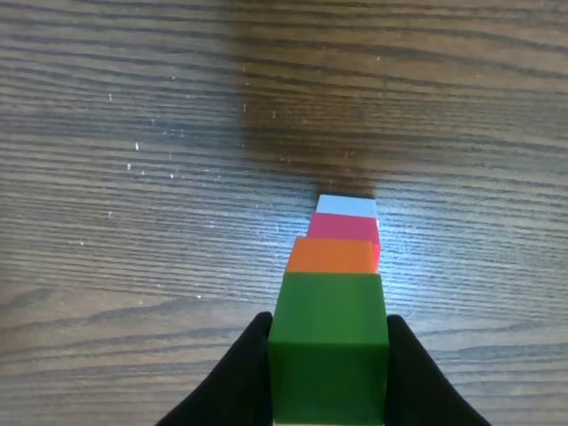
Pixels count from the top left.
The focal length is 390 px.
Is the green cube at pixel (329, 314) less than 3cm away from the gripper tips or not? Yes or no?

yes

